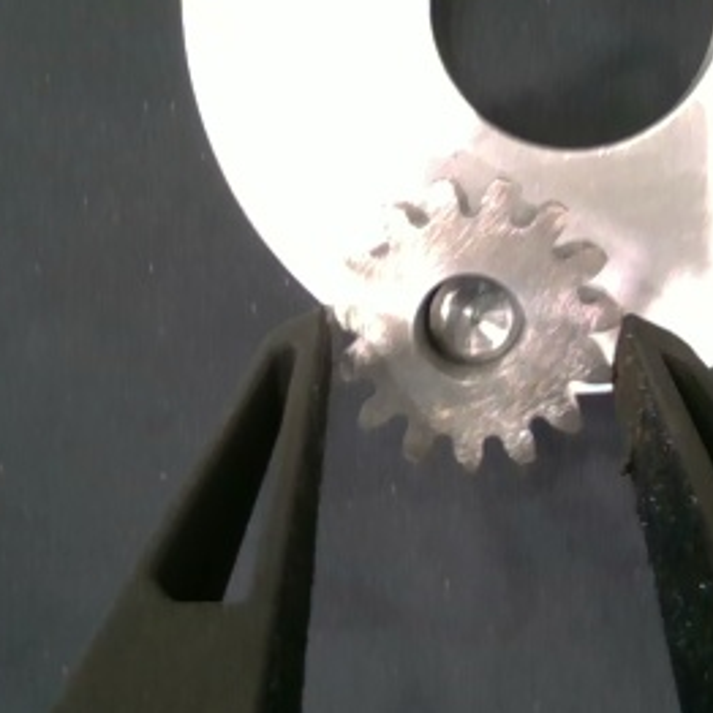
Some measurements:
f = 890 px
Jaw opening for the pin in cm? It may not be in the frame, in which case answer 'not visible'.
1.4
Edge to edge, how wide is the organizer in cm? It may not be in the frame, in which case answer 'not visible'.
not visible
